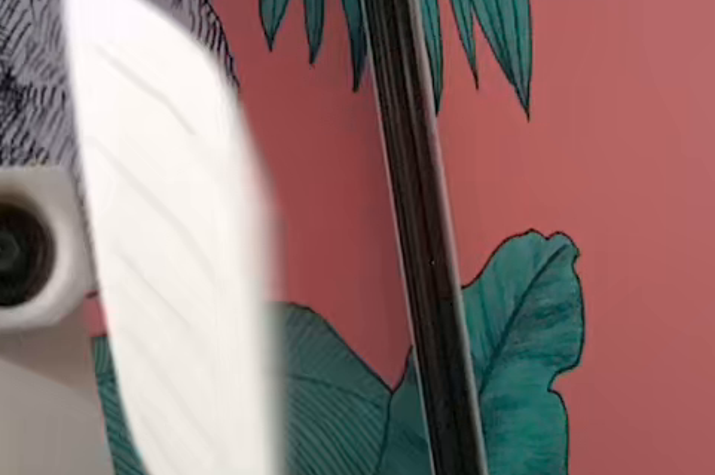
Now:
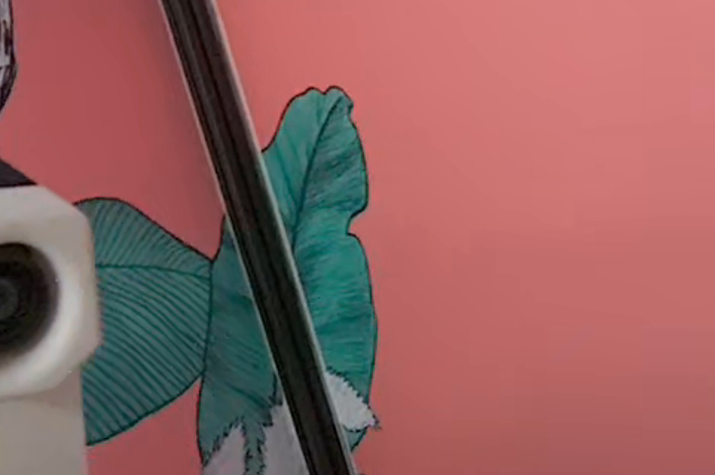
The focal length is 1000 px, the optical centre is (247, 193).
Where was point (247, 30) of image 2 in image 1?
[467, 161]
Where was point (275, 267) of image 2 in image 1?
[457, 410]
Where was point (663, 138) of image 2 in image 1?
out of view
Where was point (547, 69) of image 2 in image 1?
out of view
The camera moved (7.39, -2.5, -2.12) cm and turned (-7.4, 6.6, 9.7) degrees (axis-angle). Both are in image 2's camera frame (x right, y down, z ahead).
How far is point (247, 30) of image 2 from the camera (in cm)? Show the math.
In image 1: (467, 161)
Lens distortion: small, but non-square pixels can throw off triangulation
Depth by eye ≈ 89.2 cm
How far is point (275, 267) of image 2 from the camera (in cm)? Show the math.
In image 1: (457, 410)
Lens distortion: small, but non-square pixels can throw off triangulation
Depth by eye ≈ 93.2 cm
